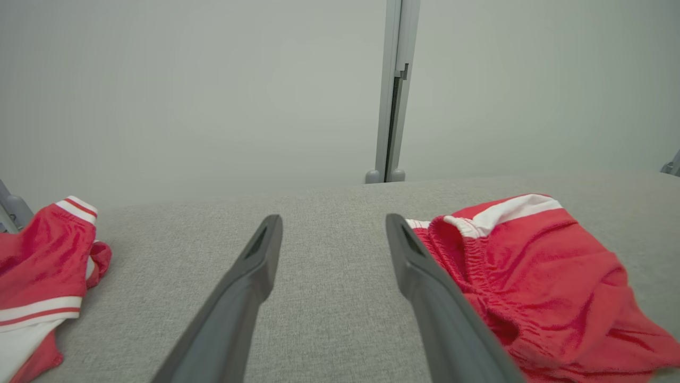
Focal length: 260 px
[request] In this image, which is closer: the spot at pixel 155,325 or the spot at pixel 508,85?
[reply] The spot at pixel 155,325
[request] Work out which of the spot at pixel 615,268 and the spot at pixel 324,85 is closer to the camera.
[reply] The spot at pixel 615,268
[request] How far is the spot at pixel 548,108 located from the spot at pixel 155,325?
[reply] 931 mm
[request] Need the closer of the spot at pixel 548,108 and the spot at pixel 71,227 to the camera.
[reply] The spot at pixel 71,227
[request] Report the point-to-point distance between the spot at pixel 324,85 and the spot at pixel 339,241.
[reply] 456 mm
[request] How far would I have to move to get from the spot at pixel 71,227 to the spot at pixel 508,85 in a straight line?
[reply] 851 mm
[request] Tell me the distance from the camera to the spot at pixel 339,241.
[reply] 273 mm
